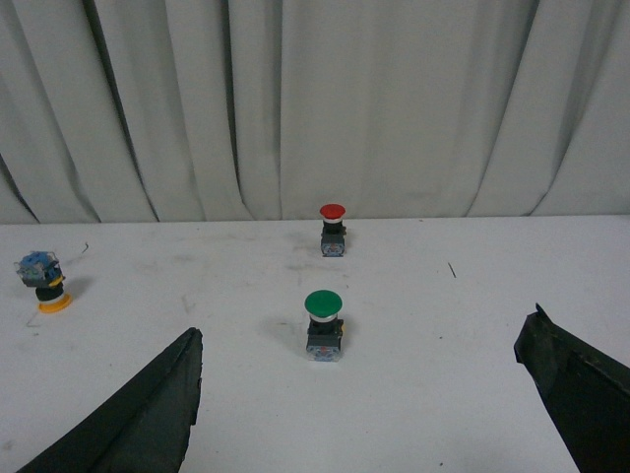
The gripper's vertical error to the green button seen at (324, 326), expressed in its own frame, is 21 cm down.
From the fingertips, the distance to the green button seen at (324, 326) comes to 32 cm.
